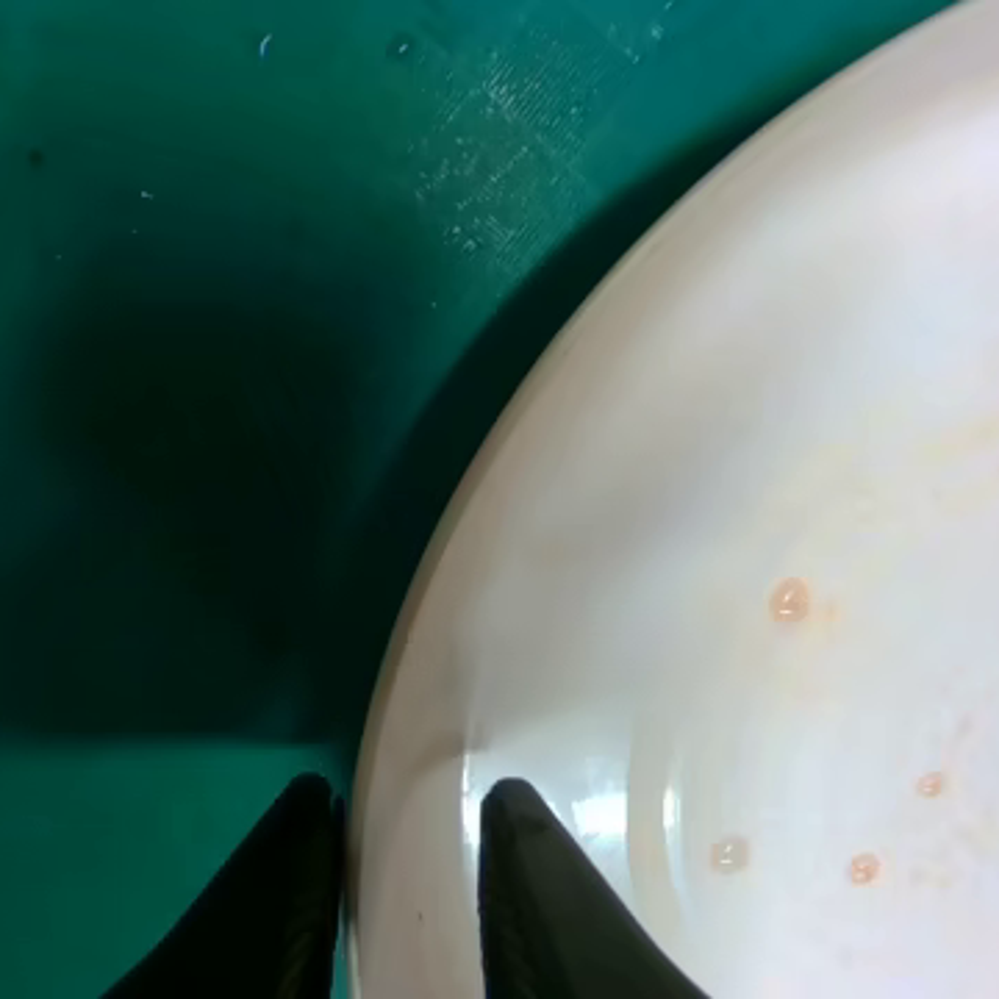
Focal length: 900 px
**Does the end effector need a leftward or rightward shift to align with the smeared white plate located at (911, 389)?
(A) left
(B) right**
B

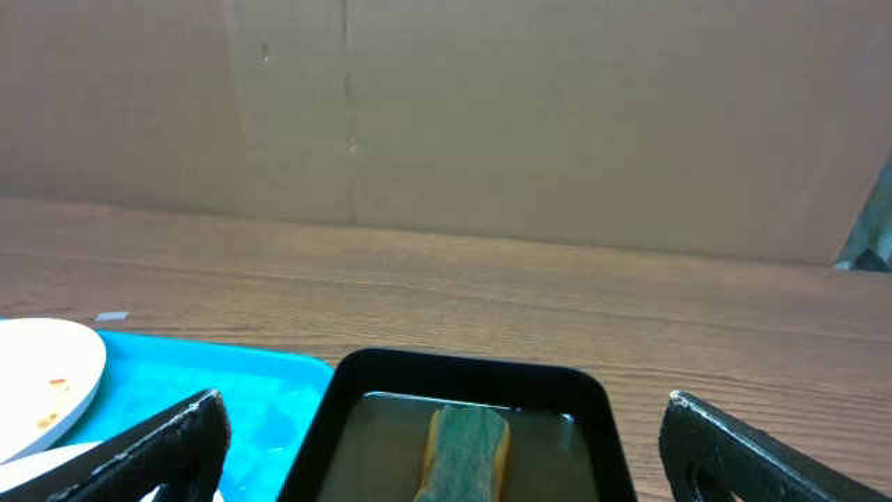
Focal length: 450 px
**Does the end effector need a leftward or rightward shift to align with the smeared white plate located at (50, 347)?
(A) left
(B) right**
A

